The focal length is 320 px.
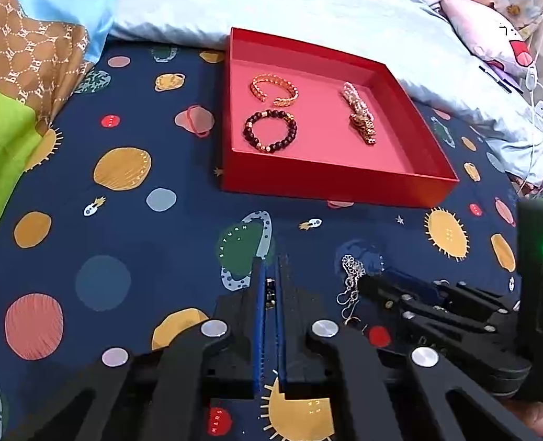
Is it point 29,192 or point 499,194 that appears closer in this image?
point 29,192

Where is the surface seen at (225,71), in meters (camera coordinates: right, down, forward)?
(-0.057, -0.179, 0.358)

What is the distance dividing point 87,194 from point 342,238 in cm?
22.1

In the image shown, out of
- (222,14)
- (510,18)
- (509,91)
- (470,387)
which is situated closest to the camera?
(470,387)

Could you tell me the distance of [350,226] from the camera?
29.0cm

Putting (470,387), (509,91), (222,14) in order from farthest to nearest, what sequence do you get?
(509,91)
(222,14)
(470,387)

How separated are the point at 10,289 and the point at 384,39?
27.79 inches

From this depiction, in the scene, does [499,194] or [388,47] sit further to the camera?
[388,47]

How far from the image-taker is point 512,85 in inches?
33.42

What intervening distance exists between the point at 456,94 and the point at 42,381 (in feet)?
2.34

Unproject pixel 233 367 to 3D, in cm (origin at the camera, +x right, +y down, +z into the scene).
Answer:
(-0.9, 3.4, 6.9)

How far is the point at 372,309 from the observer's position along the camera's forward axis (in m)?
0.25

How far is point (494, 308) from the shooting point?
0.607 ft

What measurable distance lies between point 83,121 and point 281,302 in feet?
0.96

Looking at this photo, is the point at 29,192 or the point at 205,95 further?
the point at 205,95

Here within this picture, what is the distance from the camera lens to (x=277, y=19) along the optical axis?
0.45 metres

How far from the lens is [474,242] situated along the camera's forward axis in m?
0.33

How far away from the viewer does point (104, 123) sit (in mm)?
281

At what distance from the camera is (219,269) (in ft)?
0.77

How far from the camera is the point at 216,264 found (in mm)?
235

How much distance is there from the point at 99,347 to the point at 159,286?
6.2 centimetres

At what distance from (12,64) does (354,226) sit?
0.37 metres

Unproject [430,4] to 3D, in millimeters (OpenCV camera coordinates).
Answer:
(649, -844, 958)
